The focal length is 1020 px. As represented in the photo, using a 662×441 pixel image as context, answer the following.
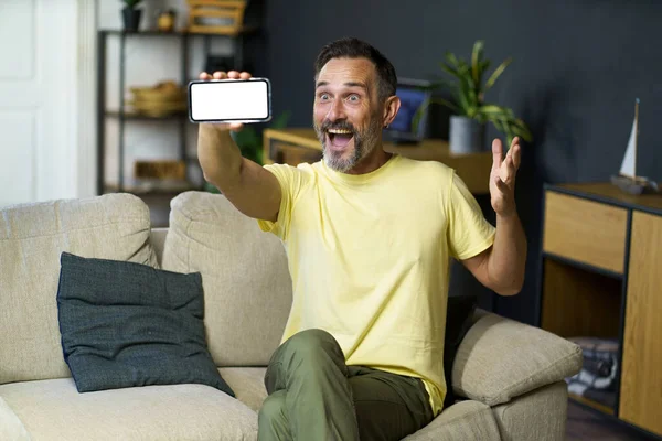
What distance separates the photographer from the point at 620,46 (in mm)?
3900

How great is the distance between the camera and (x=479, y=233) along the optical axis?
2.54m

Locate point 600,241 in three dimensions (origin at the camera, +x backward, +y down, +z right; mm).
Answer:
(-3447, 72, 908)

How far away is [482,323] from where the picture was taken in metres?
2.78

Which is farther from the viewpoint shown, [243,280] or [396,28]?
[396,28]

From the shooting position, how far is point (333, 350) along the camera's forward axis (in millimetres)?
2256

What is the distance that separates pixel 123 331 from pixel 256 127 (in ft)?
14.3

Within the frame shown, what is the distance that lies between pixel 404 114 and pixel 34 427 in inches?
111

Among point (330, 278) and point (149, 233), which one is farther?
point (149, 233)

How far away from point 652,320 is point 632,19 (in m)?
1.23

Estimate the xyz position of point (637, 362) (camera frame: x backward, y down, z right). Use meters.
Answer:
(-3.32, 0.46, 0.99)

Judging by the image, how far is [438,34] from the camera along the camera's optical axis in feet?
16.4

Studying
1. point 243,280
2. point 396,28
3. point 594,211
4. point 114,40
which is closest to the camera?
point 243,280

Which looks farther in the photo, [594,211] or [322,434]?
[594,211]

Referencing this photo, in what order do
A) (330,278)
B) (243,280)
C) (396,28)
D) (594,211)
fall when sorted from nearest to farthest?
(330,278) → (243,280) → (594,211) → (396,28)

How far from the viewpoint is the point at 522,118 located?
4.43m

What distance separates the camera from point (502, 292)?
2.59 metres

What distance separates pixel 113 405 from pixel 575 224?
1798 mm

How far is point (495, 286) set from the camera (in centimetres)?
255

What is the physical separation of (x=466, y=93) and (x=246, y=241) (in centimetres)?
170

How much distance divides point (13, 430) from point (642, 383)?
78.1 inches

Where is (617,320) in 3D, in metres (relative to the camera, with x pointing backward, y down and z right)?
(-3.95, 0.38, 1.10)

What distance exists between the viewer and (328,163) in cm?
250
